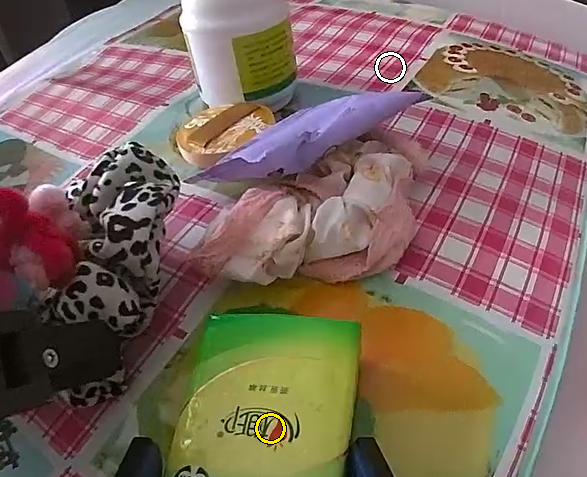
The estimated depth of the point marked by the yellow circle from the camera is 11.0 centimeters.
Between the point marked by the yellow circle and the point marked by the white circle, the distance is 25.6 centimeters.
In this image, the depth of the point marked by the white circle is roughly 29.4 centimeters.
